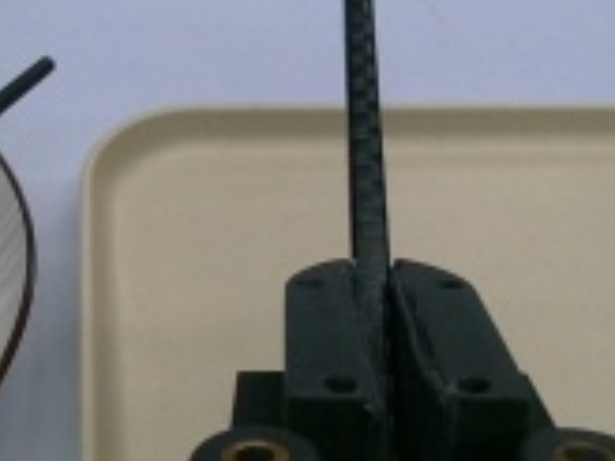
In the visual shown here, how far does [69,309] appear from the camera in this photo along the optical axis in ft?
0.649

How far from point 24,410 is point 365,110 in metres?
0.104

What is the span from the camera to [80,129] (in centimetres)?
25.3

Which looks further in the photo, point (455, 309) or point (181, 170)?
point (181, 170)

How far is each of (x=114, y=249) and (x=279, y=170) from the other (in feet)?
0.199

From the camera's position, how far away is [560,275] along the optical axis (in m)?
0.230

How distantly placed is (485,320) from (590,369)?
0.426 ft

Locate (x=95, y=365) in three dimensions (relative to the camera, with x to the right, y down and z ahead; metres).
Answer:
(-0.046, 0.029, 0.173)

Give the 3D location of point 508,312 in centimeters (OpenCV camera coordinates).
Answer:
(5.3, 2.2, 21.6)

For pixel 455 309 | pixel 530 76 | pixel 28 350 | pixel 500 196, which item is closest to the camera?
pixel 455 309

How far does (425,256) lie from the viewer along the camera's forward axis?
0.229 metres

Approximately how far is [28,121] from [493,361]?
207 mm

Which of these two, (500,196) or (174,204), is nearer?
(174,204)

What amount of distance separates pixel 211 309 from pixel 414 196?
79mm

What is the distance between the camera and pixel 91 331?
17.7cm

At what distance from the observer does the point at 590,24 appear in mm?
358

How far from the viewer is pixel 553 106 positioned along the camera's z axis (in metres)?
0.276

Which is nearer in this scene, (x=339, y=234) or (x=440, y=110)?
(x=339, y=234)

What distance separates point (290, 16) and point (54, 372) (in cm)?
19.3

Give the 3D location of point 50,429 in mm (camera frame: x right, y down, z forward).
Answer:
(-55, 43, 171)

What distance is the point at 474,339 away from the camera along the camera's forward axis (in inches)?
3.34

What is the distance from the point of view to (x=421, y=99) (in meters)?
0.294

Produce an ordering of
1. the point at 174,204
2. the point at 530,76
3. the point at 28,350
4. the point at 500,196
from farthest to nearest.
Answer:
the point at 530,76, the point at 500,196, the point at 174,204, the point at 28,350
